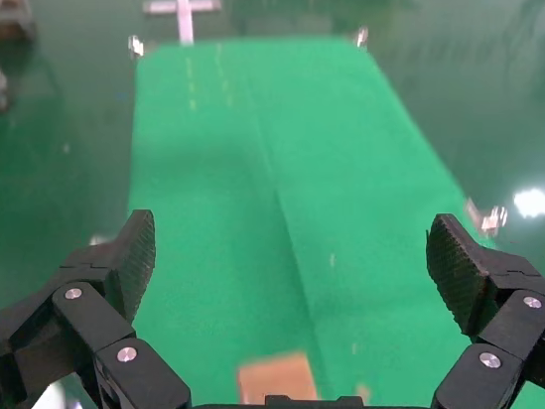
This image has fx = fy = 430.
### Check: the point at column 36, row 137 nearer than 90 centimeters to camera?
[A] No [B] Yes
A

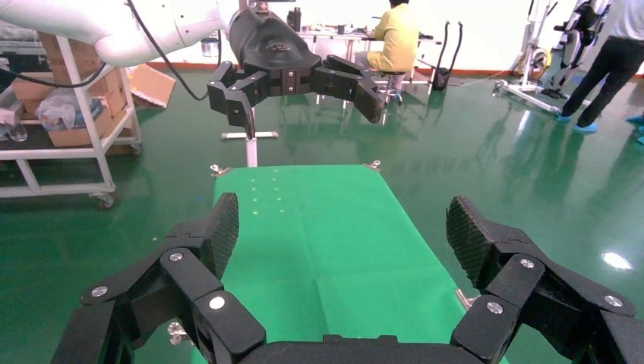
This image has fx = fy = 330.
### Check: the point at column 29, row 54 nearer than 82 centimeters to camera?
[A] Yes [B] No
B

